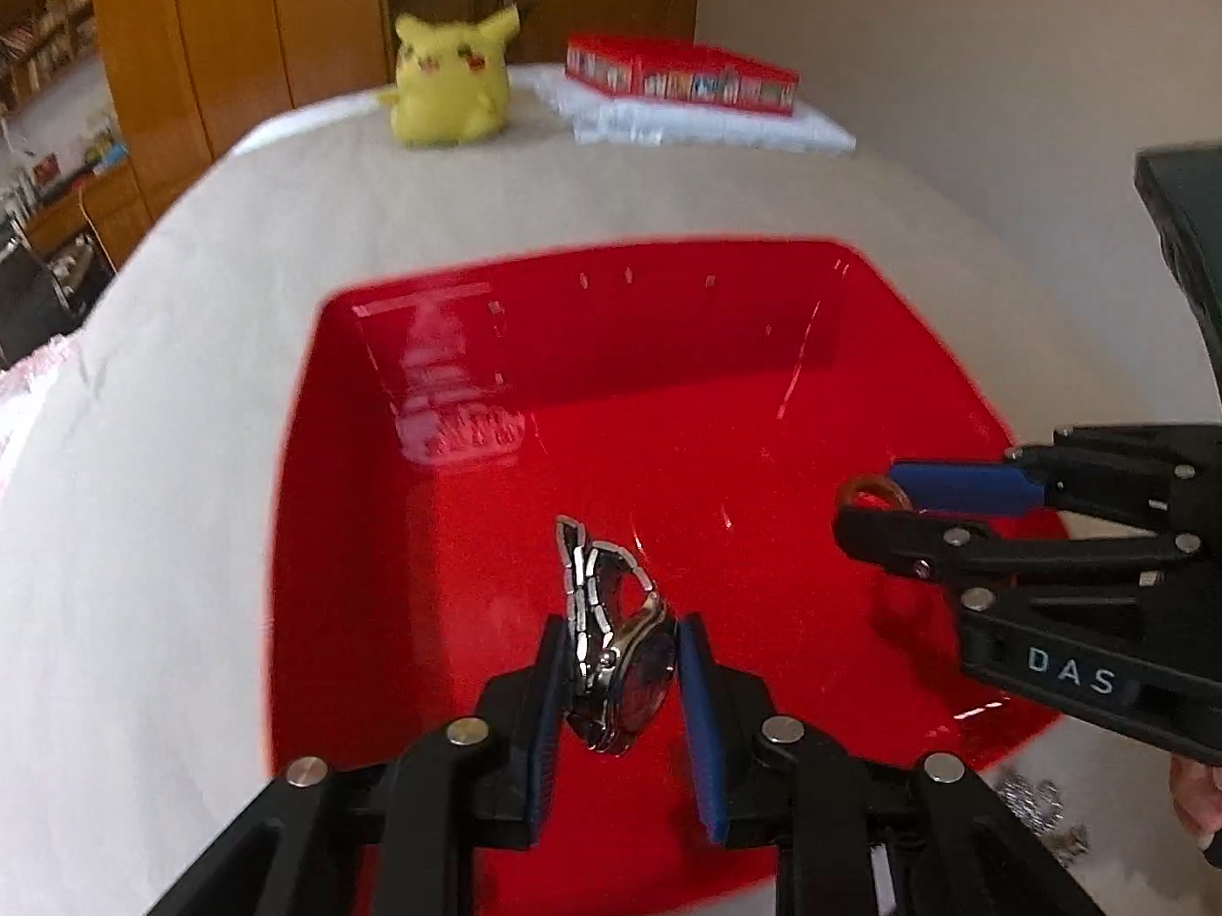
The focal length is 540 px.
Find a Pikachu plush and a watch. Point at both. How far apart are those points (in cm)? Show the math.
Pikachu plush: at (449, 93), depth ≈ 39.9 cm
Watch: at (625, 654), depth ≈ 10.6 cm
Gap in the image plane ≈ 45.3 cm
Depth gap = 39.9 - 10.6 = 29.3 cm
Total distance = sqrt(gap in the image plane^2 + depth gap^2) = sqrt(45.3^2 + 29.3^2) = 53.9 cm
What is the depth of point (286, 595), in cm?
12.5
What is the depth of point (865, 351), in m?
0.24
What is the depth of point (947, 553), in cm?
11.5
